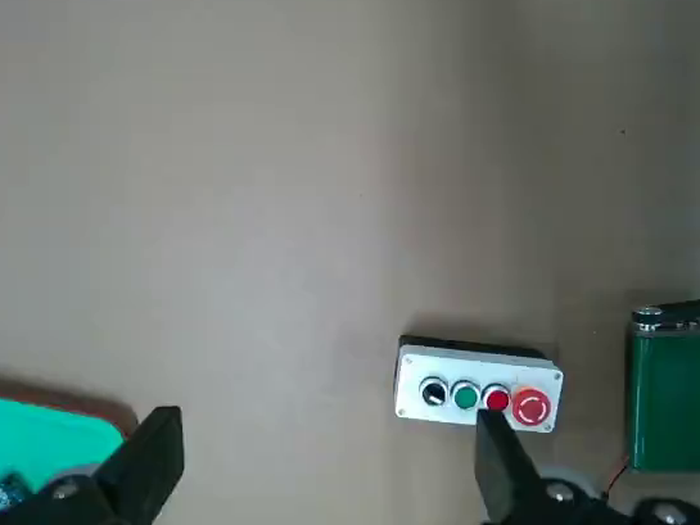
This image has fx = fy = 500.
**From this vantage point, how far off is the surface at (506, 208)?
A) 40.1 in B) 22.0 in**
B) 22.0 in

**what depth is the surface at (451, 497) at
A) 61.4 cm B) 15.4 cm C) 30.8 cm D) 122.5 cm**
A) 61.4 cm

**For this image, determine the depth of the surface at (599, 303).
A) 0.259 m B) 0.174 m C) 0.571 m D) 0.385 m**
C) 0.571 m

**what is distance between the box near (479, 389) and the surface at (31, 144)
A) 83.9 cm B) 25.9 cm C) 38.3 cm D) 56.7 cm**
D) 56.7 cm

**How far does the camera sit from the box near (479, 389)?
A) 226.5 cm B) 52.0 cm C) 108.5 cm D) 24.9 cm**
B) 52.0 cm

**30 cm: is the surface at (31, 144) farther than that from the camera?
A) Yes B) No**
A) Yes

